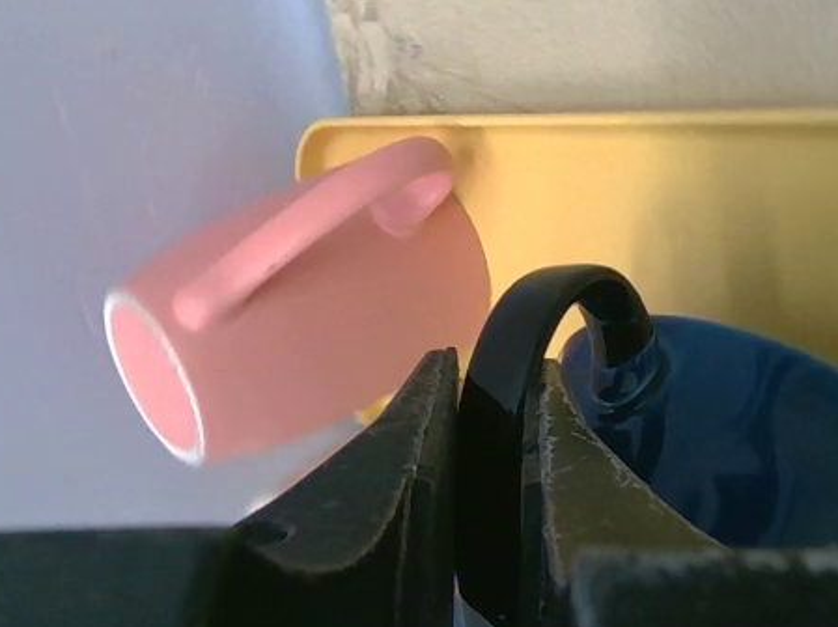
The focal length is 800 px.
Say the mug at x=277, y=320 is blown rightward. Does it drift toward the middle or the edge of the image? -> The middle.
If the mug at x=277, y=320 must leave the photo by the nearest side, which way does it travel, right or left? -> Left.
